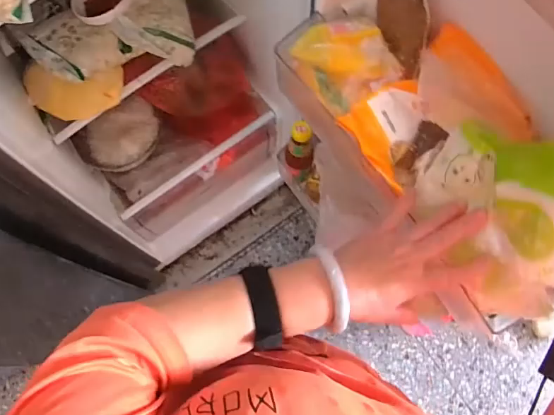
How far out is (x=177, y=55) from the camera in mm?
731

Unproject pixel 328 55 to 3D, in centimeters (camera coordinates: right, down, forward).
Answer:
(5.8, -16.3, 44.9)

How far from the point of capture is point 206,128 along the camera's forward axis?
1.00m

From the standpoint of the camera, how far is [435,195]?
39.1cm

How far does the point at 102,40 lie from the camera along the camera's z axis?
676mm

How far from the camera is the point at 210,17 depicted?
2.571 ft

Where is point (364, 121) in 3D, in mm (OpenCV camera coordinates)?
(94, -91, 450)

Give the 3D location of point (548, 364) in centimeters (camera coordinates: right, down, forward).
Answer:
(27.7, 16.3, 35.8)

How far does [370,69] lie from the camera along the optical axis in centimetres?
44.6

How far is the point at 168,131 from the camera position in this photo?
96.0 cm

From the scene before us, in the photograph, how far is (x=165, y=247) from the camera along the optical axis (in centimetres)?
118.7

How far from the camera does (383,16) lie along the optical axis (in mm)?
452
